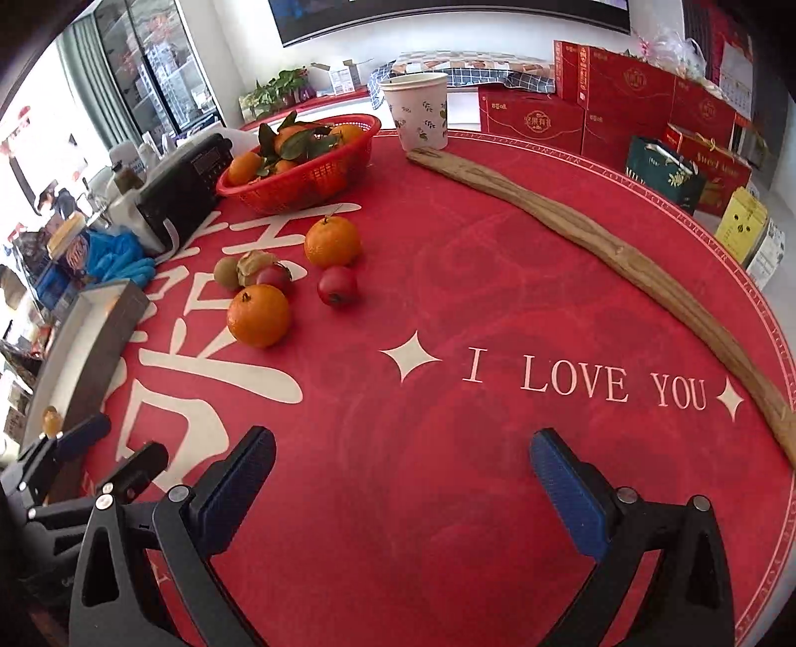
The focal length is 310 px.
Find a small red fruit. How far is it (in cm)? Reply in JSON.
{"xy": [338, 288], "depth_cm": 16.2}
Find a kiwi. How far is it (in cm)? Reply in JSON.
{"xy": [225, 274], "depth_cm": 19.2}
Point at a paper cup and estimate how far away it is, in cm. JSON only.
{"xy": [416, 97], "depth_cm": 22.8}
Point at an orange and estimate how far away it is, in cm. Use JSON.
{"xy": [258, 315], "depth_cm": 15.2}
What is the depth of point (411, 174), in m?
0.258
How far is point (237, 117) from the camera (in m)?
1.406
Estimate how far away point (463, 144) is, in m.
0.287
